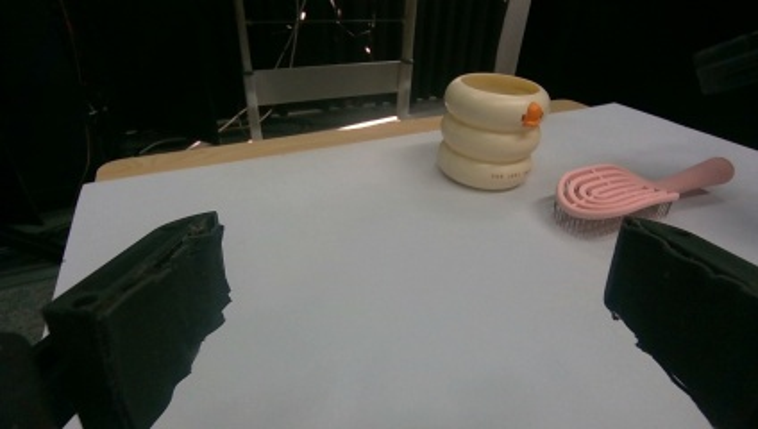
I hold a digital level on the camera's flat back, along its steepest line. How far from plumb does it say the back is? 34 deg
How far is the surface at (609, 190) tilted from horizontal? 3 deg
